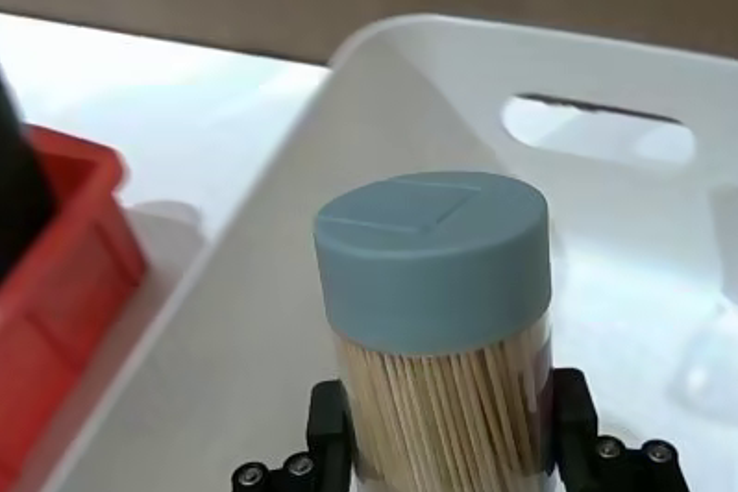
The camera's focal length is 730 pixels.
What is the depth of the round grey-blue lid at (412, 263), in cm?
14.0
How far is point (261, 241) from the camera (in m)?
0.246
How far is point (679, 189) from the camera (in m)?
0.319
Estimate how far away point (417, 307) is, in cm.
13.2
